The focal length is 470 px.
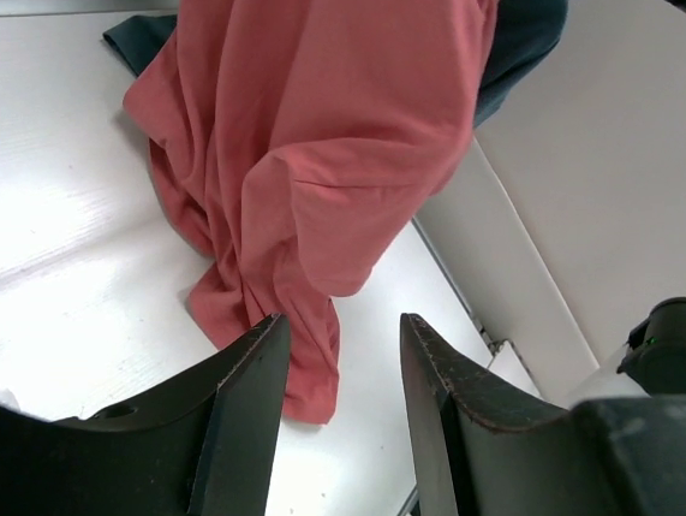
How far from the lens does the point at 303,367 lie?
0.537m

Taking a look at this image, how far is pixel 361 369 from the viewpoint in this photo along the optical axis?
2.036 feet

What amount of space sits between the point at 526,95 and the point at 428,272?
0.309 m

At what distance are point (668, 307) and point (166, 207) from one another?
0.517 m

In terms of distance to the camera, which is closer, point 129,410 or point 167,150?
point 129,410

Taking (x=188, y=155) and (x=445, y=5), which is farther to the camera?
(x=188, y=155)

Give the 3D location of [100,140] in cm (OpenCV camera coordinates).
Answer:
(-25.4, -12.3, 50.2)

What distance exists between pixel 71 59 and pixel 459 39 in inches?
16.79

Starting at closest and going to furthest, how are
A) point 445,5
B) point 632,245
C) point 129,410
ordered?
point 129,410 < point 445,5 < point 632,245

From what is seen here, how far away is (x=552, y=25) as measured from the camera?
0.387 metres

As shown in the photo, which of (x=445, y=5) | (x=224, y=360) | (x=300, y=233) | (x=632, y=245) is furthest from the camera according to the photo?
(x=632, y=245)

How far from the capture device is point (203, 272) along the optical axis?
0.524m

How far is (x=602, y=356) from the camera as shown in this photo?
2.505 feet

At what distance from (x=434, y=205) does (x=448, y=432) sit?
2.581 feet

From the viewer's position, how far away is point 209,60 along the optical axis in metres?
0.468

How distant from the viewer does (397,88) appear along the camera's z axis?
344 millimetres

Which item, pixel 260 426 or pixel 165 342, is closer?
pixel 260 426

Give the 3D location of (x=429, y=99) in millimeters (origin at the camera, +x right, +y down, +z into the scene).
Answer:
(61, -112, 331)

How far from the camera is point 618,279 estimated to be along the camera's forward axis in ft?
2.296

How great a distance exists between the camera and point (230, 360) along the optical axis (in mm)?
102

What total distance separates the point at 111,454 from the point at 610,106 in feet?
2.355

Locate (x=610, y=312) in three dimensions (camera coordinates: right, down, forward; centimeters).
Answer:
(42.7, 8.6, 72.7)

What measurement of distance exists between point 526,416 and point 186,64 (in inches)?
19.88
